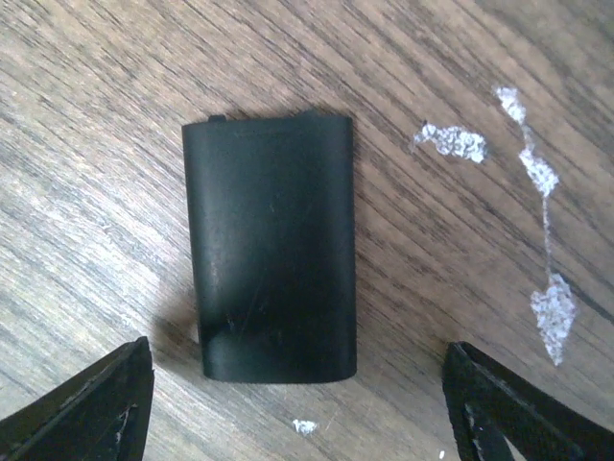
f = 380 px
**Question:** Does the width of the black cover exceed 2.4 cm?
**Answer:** Yes.

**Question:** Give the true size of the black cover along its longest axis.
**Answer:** Around 6.1 cm, longest side.

